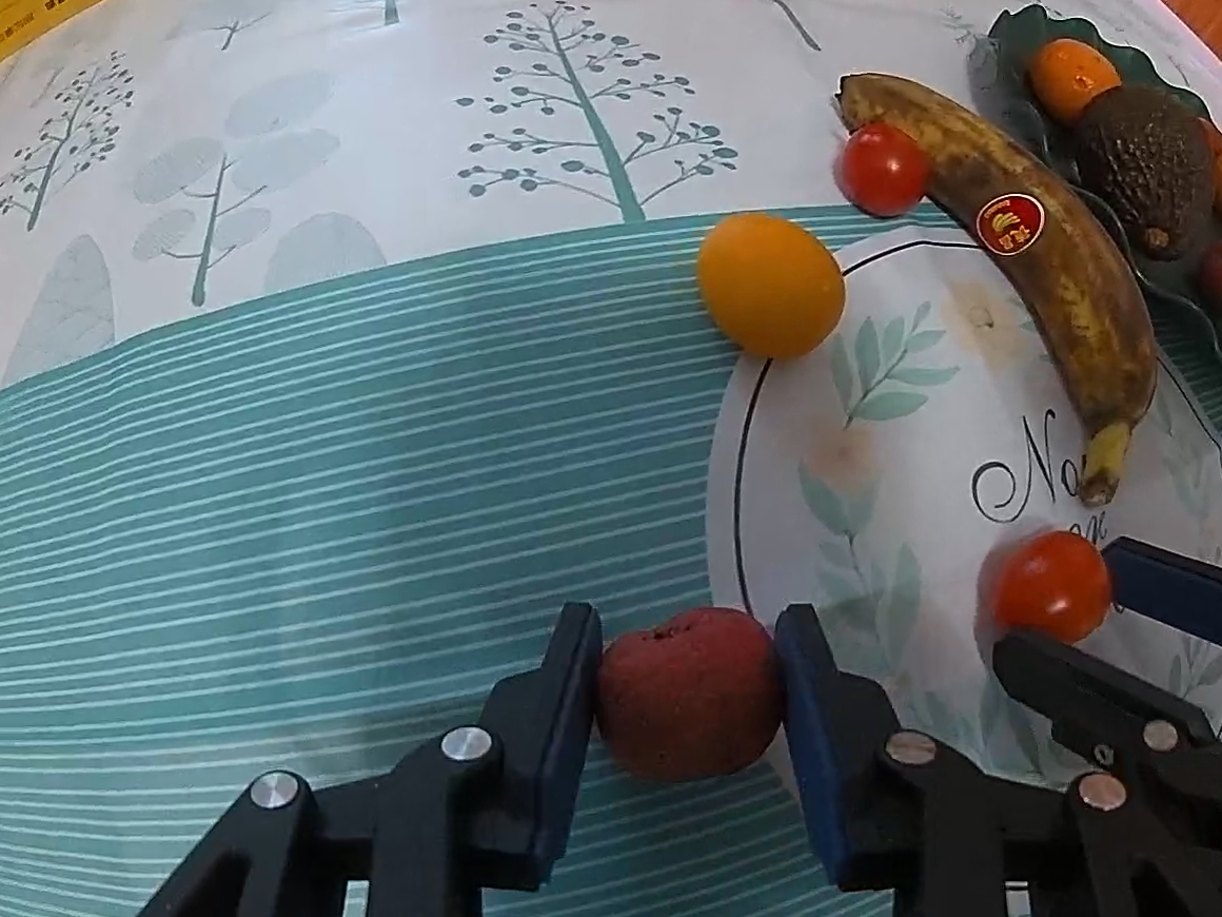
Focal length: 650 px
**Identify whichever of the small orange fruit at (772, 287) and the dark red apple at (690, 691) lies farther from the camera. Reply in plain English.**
The small orange fruit, I'd say.

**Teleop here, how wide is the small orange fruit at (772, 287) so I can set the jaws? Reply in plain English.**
Roughly 3.6 cm.

